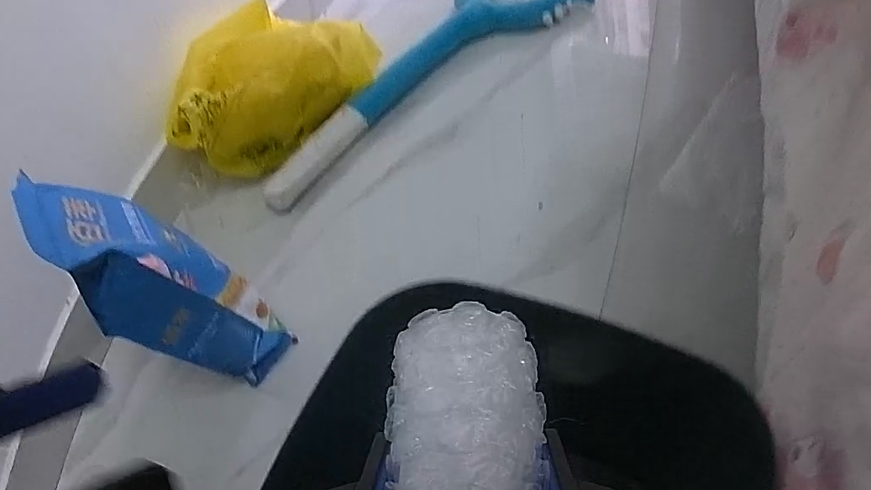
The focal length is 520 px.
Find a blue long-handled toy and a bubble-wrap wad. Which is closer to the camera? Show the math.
Blue long-handled toy: pixel (478, 11), depth ≈ 76.5 cm
Bubble-wrap wad: pixel (464, 402), depth ≈ 11.3 cm
Depths: 11.3 < 76.5
Closer to the camera: bubble-wrap wad
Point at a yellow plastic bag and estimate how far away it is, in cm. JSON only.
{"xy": [259, 79], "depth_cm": 64.3}
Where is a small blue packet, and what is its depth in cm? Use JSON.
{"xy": [152, 287], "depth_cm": 41.4}
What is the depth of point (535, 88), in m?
0.710
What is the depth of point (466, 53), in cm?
78.2
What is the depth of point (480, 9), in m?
0.765
